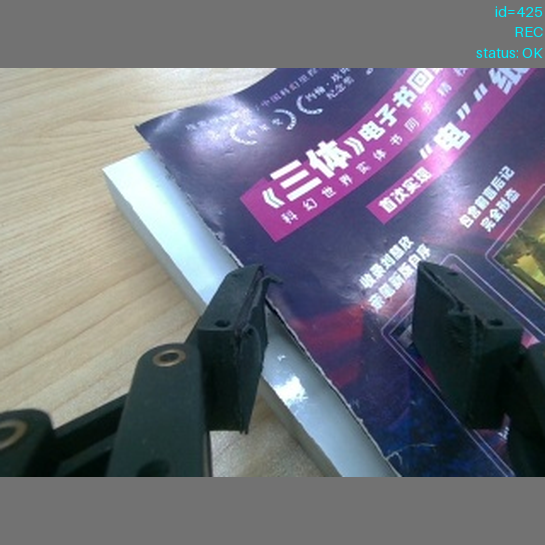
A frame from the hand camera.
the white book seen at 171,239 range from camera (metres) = 0.129
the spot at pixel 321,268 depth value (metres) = 0.100
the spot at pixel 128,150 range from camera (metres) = 0.187
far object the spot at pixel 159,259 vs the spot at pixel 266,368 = spot at pixel 159,259
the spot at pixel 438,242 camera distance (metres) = 0.106
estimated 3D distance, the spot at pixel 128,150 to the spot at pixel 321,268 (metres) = 0.135
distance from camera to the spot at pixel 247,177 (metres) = 0.121
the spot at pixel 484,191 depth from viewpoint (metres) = 0.123
